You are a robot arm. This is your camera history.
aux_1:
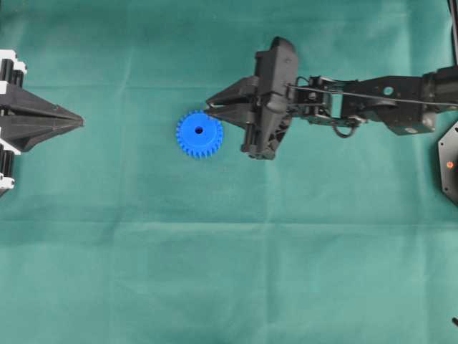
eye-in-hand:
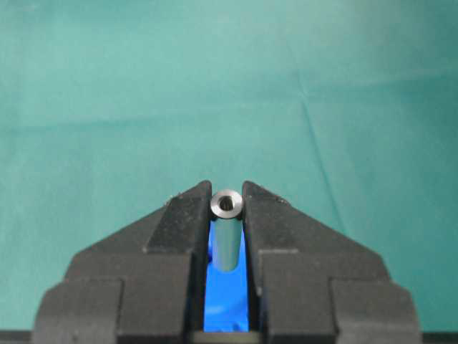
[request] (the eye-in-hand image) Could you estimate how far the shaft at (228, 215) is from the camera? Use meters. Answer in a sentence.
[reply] In camera coordinates, the shaft at (228, 215) has a depth of 0.138 m.
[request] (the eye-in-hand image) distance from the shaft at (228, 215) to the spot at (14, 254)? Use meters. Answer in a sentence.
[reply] Measured point to point, the shaft at (228, 215) and the spot at (14, 254) are 0.202 m apart.
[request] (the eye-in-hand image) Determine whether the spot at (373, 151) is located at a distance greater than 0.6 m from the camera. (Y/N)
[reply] N.
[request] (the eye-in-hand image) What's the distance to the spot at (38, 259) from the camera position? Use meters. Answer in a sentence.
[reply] The z-distance from the camera to the spot at (38, 259) is 0.285 m.
